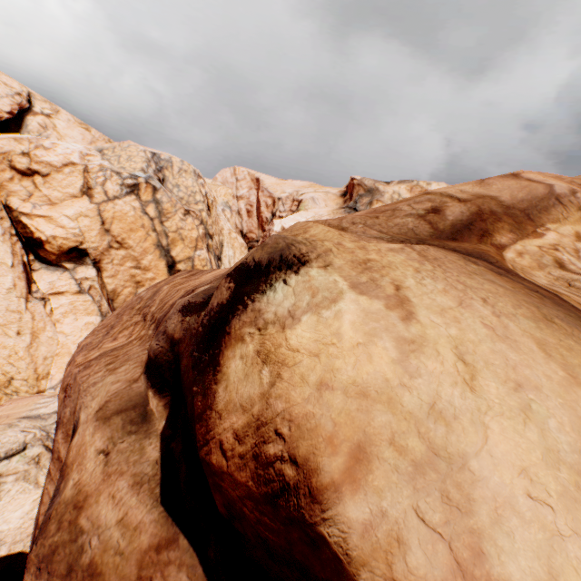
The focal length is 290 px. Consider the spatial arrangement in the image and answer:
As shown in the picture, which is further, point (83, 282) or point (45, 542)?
point (83, 282)

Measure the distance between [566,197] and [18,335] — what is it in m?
25.7

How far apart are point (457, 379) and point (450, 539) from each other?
2.22 ft

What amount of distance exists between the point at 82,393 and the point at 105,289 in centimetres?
2211

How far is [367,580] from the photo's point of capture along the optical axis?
100cm

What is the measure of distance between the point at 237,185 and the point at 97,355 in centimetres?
4666

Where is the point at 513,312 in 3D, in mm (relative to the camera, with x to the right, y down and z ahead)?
(1567, 156, 2043)

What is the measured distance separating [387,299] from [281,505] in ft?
4.34

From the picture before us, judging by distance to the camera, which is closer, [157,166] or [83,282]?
[83,282]

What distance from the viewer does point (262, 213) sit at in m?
44.3

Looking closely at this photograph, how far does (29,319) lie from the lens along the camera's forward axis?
1894 cm

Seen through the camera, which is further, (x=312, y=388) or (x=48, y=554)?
(x=48, y=554)

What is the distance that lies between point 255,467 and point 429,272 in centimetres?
195

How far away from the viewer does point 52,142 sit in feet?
75.6

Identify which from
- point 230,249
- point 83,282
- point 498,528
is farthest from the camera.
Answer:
point 230,249

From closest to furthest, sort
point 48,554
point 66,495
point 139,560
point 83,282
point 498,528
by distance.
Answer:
point 498,528 < point 139,560 < point 48,554 < point 66,495 < point 83,282

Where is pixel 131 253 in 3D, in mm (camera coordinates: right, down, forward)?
(-14414, -3326, 26281)

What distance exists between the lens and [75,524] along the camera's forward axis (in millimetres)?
3332

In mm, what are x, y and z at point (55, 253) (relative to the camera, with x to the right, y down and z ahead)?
(-17936, -2810, 22203)

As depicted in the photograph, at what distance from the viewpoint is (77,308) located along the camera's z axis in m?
21.8

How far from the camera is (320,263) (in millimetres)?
2289

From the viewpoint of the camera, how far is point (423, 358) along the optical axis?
1.59 metres

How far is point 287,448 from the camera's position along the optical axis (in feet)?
4.49
